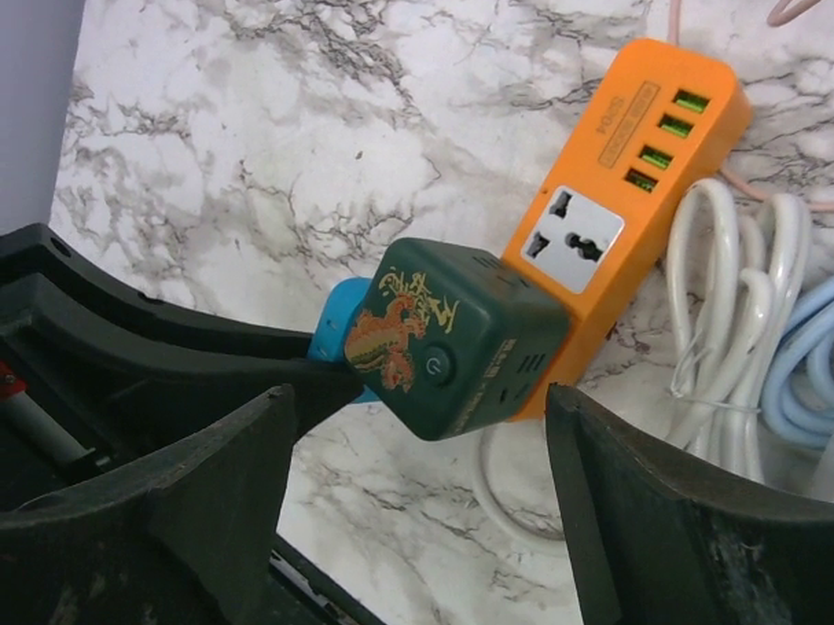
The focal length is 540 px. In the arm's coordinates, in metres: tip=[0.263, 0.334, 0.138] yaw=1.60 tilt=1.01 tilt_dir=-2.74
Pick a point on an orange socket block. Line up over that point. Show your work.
Orange socket block: at (667, 113)
Where the gripper would land: (474, 391)
Offset right in the picture ≈ 0.055 m
Offset up in the picture ≈ 0.096 m
Picture right, in the arm's axes = (cos(yaw), sin(yaw)) = (cos(1.60), sin(1.60)) = (-0.029, 1.000)
Picture up, in the arm's axes = (-sin(yaw), cos(yaw)) = (-1.000, -0.029)
Move = offset right × picture right + offset up × picture up = 0.055 × (-0.029, 1.000) + 0.096 × (-1.000, -0.029) = (-0.098, 0.052) m
New position = tip + move = (0.263, 0.334) + (-0.098, 0.052) = (0.165, 0.386) m
Length of the move = √((-0.098)² + 0.052²) = 0.111 m
Lined up before the move (within 0.02 m)? 0.111 ≥ 0.02, so no
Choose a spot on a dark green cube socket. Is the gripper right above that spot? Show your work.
Dark green cube socket: at (454, 339)
Where the gripper would land: (474, 391)
Offset right in the picture ≈ -0.005 m
Offset up in the picture ≈ 0.016 m
Picture right, in the arm's axes = (cos(yaw), sin(yaw)) = (cos(1.60), sin(1.60)) = (-0.029, 1.000)
Picture up, in the arm's axes = (-sin(yaw), cos(yaw)) = (-1.000, -0.029)
Move = offset right × picture right + offset up × picture up = -0.005 × (-0.029, 1.000) + 0.016 × (-1.000, -0.029) = (-0.016, -0.005) m
New position = tip + move = (0.263, 0.334) + (-0.016, -0.005) = (0.247, 0.329) m
Length of the move = √((-0.016)² + (-0.005)²) = 0.017 m
Lined up (within 0.02 m)? 0.017 < 0.02, so yes
